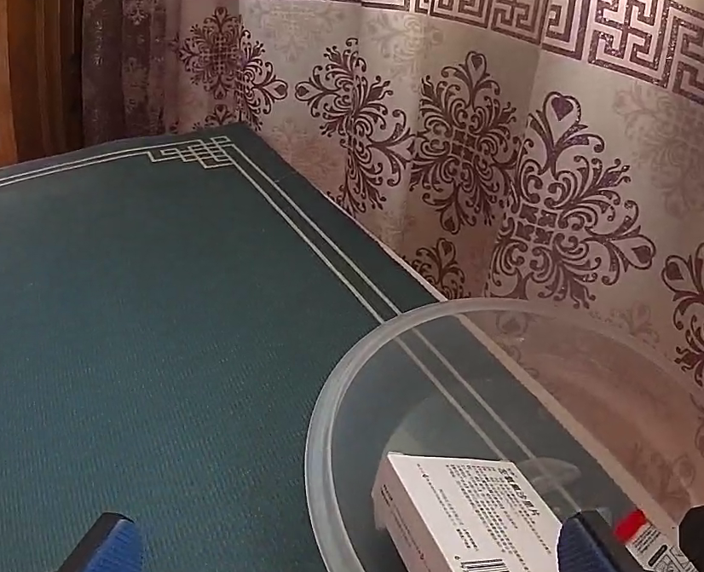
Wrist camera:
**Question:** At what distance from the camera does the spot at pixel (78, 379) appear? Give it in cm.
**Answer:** Around 23.2 cm.

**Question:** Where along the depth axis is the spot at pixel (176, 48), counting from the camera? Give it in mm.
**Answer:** Roughly 797 mm.

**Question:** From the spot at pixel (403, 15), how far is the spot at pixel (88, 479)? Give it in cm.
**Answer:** They're about 30.8 cm apart.

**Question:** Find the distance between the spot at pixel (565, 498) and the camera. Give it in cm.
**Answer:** I'd estimate 21.0 cm.

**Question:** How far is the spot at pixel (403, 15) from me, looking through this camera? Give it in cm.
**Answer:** Depth: 30.0 cm.

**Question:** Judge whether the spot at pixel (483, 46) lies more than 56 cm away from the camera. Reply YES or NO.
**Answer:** NO

